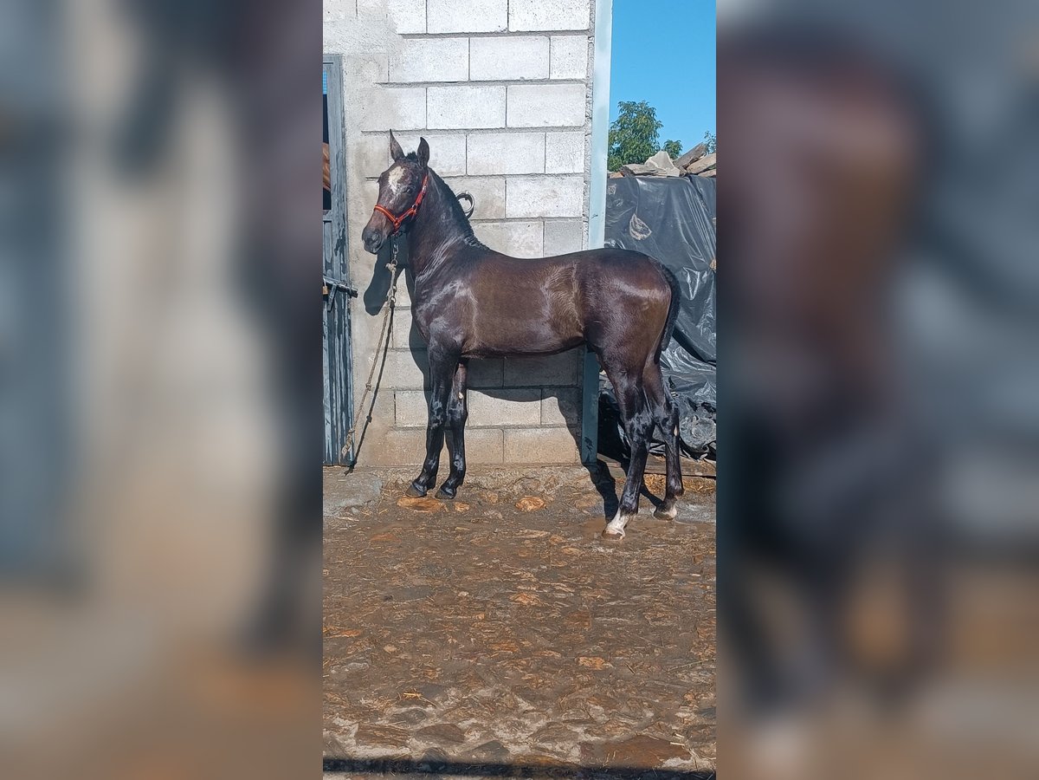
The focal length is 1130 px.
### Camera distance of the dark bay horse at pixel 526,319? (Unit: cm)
The dark bay horse at pixel 526,319 sits about 489.5 centimeters away.

